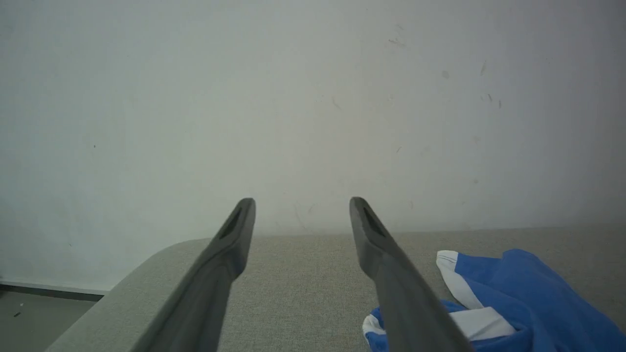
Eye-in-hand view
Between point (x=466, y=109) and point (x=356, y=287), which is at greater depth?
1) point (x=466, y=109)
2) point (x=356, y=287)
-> 1
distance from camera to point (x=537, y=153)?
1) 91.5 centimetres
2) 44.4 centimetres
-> 2
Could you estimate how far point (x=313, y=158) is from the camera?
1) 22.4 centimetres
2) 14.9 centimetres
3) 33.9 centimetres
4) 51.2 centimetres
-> 4
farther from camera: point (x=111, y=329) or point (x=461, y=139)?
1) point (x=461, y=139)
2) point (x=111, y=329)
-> 1
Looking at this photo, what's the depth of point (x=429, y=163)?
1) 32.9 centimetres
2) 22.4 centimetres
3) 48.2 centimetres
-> 3
